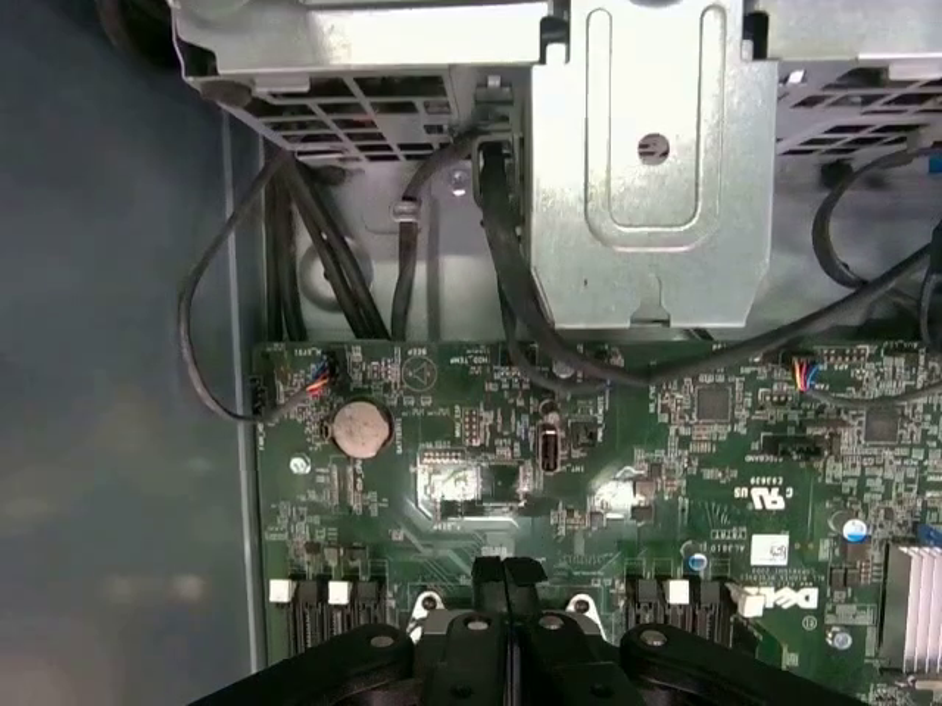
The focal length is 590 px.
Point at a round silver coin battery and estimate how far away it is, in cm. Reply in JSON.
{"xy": [361, 427], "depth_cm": 20.3}
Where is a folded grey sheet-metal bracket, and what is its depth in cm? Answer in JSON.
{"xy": [648, 163], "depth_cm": 11.6}
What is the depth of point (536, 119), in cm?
11.6
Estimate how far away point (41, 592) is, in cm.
11.2
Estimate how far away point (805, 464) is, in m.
0.203
